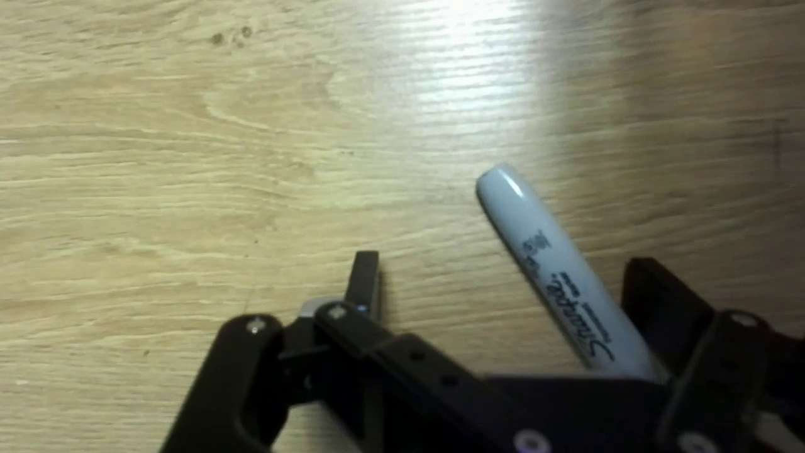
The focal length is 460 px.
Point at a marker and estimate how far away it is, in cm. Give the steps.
Pixel: (566, 276)
Edges: (541, 299), (589, 265)
Span in the image = sqrt((589 - 541)^2 + (299 - 265)^2) = 59 px
Actual span ≈ 1.9 cm
Distance = focal length * actual span / span in the image = 460 * 1.9 / 59 = 14.8 cm
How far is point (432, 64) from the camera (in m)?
0.166
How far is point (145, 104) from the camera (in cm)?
18.0
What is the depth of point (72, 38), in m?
0.182
